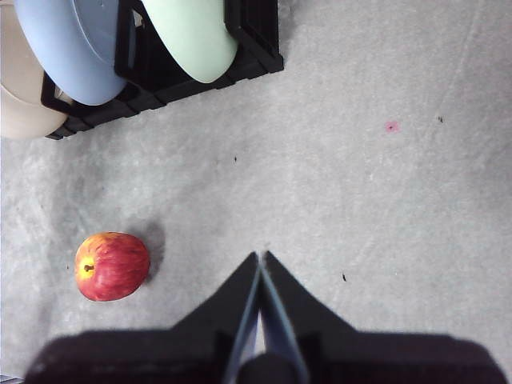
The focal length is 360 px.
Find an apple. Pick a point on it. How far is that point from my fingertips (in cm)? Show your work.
Where the fingertips would meet: pixel (262, 260), depth ≈ 13.4 cm
Apple: pixel (113, 259), depth ≈ 37.5 cm
Ahead = object depth - fingertip depth = 37.5 - 13.4 = 24.1 cm
Right of the fingertips ≈ -15.4 cm
Down from the fingertips ≈ 4.5 cm
Distance = √(ahead² + right² + down²) = √(24.1² + (-15.4)² + 4.5²) = 29.0 cm
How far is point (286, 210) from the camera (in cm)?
34.3
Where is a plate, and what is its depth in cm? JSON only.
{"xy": [194, 35], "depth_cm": 27.4}
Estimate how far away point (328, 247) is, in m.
0.316
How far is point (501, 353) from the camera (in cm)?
24.3
